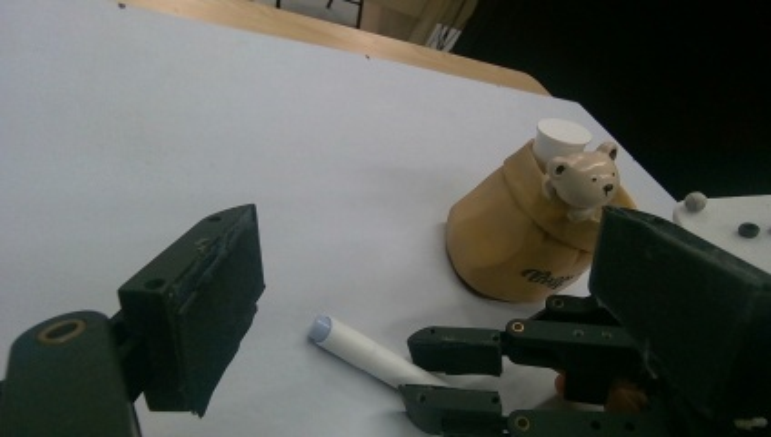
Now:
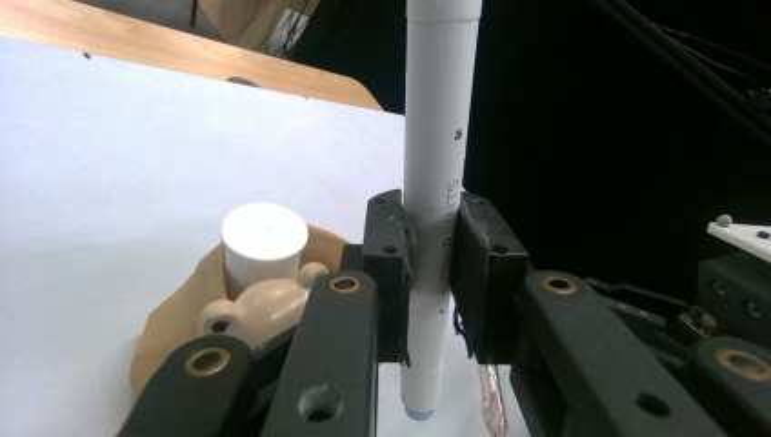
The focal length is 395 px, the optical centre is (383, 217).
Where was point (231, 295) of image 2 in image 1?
[539, 172]
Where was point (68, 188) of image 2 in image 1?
[382, 135]
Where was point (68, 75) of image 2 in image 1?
[362, 69]
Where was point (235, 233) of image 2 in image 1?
[547, 130]
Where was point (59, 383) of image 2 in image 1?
[410, 237]
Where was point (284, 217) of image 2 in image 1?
[572, 124]
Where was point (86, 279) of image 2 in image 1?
[405, 187]
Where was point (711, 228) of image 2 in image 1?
moved
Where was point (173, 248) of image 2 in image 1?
[443, 178]
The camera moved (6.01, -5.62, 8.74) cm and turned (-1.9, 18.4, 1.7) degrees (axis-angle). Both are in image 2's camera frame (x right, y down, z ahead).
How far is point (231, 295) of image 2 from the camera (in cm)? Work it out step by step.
In image 1: (539, 172)
Lens distortion: small
With the camera's turn undone = (539, 172) rotated by (1.9, -18.4, -1.7) degrees = (404, 160)
Shift in x = 404 - 231 = 173 px
Pixels from centre = 404 - 383 = 21 px
Depth = (focal length * move right - pixels from centre * move ahead) / shift = (395 * 6.01 - 21 * 8.74) / 173 = (2373.95 - 183.54) / 173 = 2190.41 / 173 = 12.7 cm
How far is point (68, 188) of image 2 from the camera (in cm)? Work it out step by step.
In image 1: (382, 135)
Lens distortion: small
With the camera's turn undone = (382, 135) rotated by (1.9, -18.4, -1.7) degrees = (247, 118)
Shift in x = 247 - 68 = 179 px
Pixels from centre = 247 - 383 = -136 px
Depth = (focal length * move right - pixels from centre * move ahead) / shift = (395 * 6.01 - (-136) * 8.74) / 179 = (2373.95 - (-1188.64)) / 179 = 3562.59 / 179 = 19.9 cm
